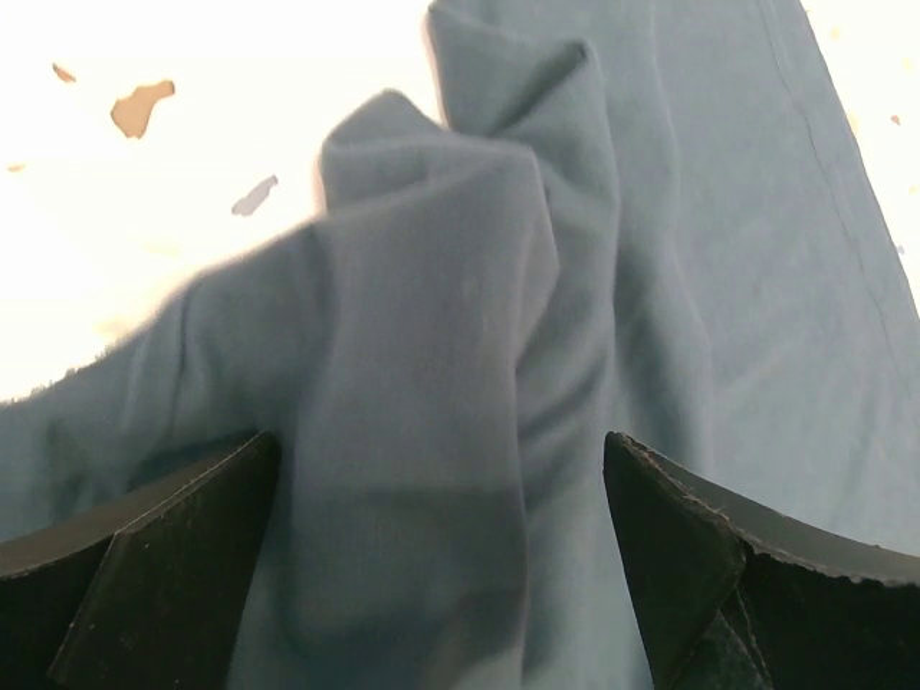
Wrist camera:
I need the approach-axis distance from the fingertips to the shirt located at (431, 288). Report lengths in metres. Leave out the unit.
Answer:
0.032
